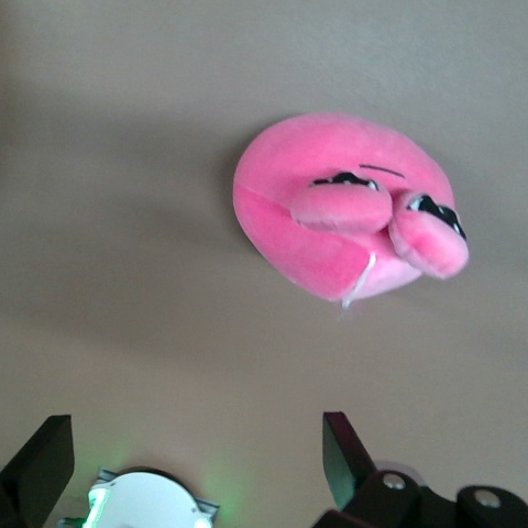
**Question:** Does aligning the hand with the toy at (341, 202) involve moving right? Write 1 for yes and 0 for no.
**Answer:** 1

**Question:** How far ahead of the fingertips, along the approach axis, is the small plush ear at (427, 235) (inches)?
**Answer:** Close to 3.9 in.

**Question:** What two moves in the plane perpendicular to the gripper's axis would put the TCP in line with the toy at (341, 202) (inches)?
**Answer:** To line the gripper up with the toy at (341, 202) in its own frame, it should move 3.1 in right and 3.4 in up.

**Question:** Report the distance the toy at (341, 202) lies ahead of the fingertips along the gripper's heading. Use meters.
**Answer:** It's 0.095 m.

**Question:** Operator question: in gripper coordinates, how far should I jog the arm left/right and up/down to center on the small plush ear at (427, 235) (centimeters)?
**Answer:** It's 13.3 cm right and 6.7 cm up in the gripper's frame.

